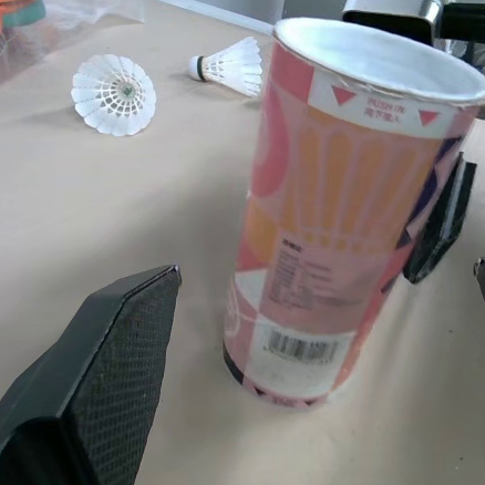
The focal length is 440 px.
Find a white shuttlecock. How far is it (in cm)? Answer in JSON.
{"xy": [112, 90], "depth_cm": 34.3}
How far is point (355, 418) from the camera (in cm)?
19.2
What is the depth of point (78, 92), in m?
0.333
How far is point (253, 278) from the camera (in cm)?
16.1
